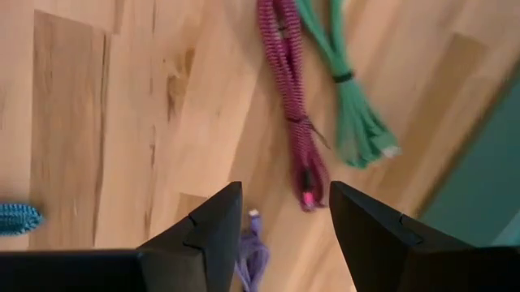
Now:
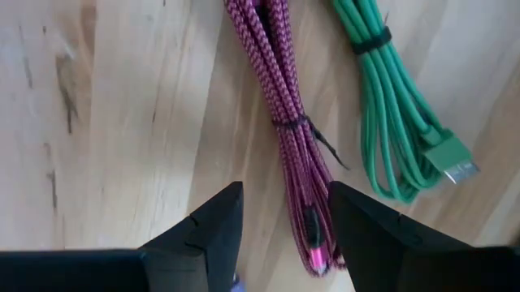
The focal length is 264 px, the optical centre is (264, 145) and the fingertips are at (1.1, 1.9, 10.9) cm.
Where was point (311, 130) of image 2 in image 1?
[309, 124]
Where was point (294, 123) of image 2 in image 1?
[300, 120]
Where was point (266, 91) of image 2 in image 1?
[285, 100]
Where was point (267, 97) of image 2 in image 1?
[285, 104]
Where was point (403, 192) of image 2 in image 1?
[360, 163]
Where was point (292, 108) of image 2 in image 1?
[299, 111]
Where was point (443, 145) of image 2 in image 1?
[382, 135]
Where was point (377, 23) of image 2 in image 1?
[348, 66]
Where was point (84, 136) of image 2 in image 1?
[176, 123]
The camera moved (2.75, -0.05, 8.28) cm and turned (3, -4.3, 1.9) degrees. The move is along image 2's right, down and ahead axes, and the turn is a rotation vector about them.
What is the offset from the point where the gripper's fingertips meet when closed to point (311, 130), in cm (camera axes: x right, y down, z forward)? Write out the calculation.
Same point in image 1: (309, 124)
Lens distortion: small
Corrected for the turn = (309, 124) rotated by (-3, 4.3, -1.9) degrees = (329, 136)
Disparity in x = 329 − 311 = 18 px
Pixels from centre = 329 − 264 = 65 px
Depth = (focal length × move right − pixels from centre × move ahead) / disparity = (264 × 2.75 − 65 × 8.28) / 18 = (726 − 538.2) / 18 = 187.8 / 18 = 10.4 cm
Right of the camera = (x − centre x) × depth / focal length = (311 − 264) × 10.4 / 264 = 1.9 cm
Down from the camera = (y − centre y) × depth / focal length = (130 − 145) × 10.4 / 264 = -0.6 cm
Offset = (right, down, depth) − fingertips = (1.9, -0.6, 10.4) − (1.1, 1.9, 10.9) = (0.8, -2.5, -0.5) cm
Would the fingertips close on that exact spot? no
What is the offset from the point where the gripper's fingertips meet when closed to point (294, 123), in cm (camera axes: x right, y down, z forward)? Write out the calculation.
Same point in image 1: (300, 120)
Lens distortion: small
Corrected for the turn = (300, 120) rotated by (-3, 4.3, -1.9) degrees = (320, 132)
Disparity in x = 320 − 294 = 26 px
Pixels from centre = 320 − 264 = 56 px
Depth = (focal length × move right − pixels from centre × move ahead) / disparity = (264 × 2.75 − 56 × 8.28) / 26 = (726 − 463.68) / 26 = 262.32 / 26 = 10.1 cm
Right of the camera = (x − centre x) × depth / focal length = (294 − 264) × 10.1 / 264 = 1.1 cm
Down from the camera = (y − centre y) × depth / focal length = (123 − 145) × 10.1 / 264 = -0.8 cm
Offset = (right, down, depth) − fingertips = (1.1, -0.8, 10.1) − (1.1, 1.9, 10.9) = (0.0, -2.7, -0.8) cm
Would the fingertips close on that exact spot? no
